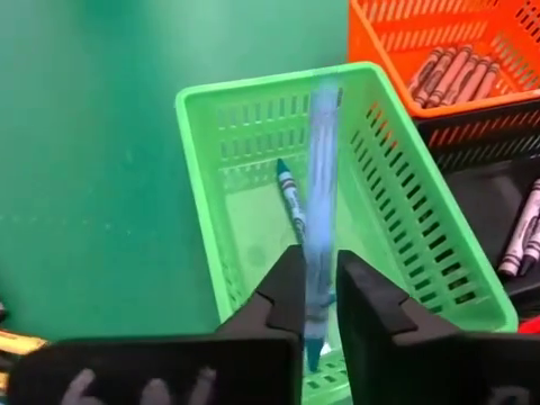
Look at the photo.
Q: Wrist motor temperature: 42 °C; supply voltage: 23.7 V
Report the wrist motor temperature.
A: 42 °C
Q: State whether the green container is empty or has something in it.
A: The green container has something in it.
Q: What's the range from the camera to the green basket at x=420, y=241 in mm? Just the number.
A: 182
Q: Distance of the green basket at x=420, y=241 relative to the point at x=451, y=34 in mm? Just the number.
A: 196
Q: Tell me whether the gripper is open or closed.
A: Nearly closed, with a narrow gap
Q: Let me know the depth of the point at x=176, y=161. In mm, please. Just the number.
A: 234
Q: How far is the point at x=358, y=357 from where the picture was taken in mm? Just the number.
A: 81
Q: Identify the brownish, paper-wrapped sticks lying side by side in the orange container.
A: Crayons
